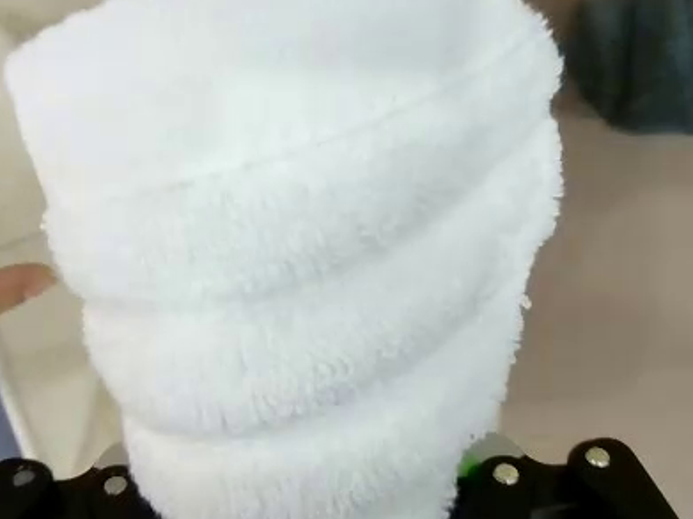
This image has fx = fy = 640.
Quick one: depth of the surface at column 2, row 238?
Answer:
0.276m
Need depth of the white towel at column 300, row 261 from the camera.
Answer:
0.075m
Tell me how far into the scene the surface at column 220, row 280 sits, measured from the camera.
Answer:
0.075m
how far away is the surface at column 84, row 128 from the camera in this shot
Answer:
0.073m
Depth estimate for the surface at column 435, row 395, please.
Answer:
0.089m
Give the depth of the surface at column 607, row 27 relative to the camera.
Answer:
0.252m
